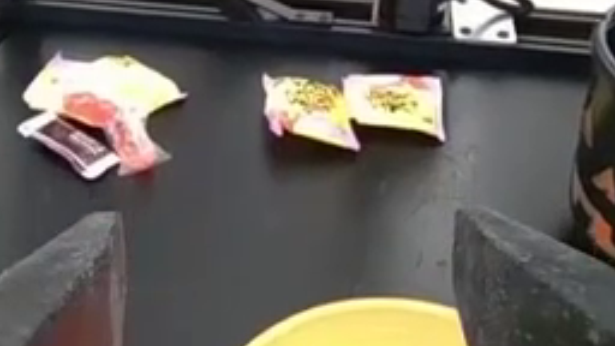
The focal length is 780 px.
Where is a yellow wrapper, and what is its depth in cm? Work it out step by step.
Location: (395, 102)
Edges: (349, 108), (443, 108)
Span in pixels = 443 − 349 = 94 px
Real span ≈ 7.1 cm
Distance from the camera = focal length × real span ÷ span in pixels = 780 × 7.1 ÷ 94 = 58.9 cm
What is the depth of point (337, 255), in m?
0.477
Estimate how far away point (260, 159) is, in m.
0.553
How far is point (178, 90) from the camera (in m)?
0.622
